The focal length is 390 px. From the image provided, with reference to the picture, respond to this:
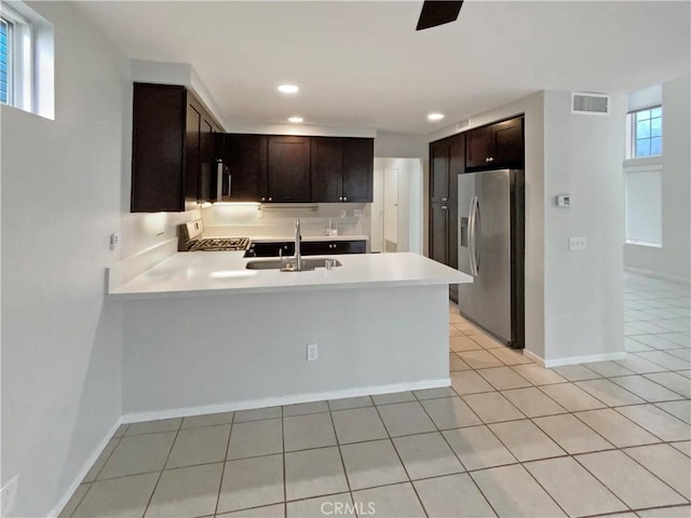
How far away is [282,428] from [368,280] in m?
1.06

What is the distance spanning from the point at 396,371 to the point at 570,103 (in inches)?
102

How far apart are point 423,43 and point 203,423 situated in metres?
2.65

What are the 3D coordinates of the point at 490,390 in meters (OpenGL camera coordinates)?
(1.06, -0.96, -2.88)

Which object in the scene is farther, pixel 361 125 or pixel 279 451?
pixel 361 125

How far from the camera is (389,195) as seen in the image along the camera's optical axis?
8844mm

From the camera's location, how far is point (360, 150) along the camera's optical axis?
5.04 m

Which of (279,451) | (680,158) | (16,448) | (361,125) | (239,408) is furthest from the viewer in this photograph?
(680,158)

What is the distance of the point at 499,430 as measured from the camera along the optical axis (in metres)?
2.35

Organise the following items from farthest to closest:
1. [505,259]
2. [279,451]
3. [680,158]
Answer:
[680,158], [505,259], [279,451]

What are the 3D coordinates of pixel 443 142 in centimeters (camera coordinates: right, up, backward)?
(128, 152, -515)

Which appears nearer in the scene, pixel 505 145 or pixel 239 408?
pixel 239 408

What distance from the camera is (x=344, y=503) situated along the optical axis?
1.78 m

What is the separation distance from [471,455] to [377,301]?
43.9 inches

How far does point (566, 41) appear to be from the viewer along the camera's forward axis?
2277mm

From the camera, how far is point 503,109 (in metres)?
3.75

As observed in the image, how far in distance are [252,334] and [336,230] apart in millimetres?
2890

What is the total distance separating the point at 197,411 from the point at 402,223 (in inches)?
233

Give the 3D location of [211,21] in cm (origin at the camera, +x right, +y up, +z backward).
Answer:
(-70, 123, -204)

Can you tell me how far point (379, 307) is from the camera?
2801 mm

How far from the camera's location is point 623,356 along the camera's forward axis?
349 cm

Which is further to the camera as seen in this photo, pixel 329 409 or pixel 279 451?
pixel 329 409

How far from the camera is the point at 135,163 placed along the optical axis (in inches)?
99.3
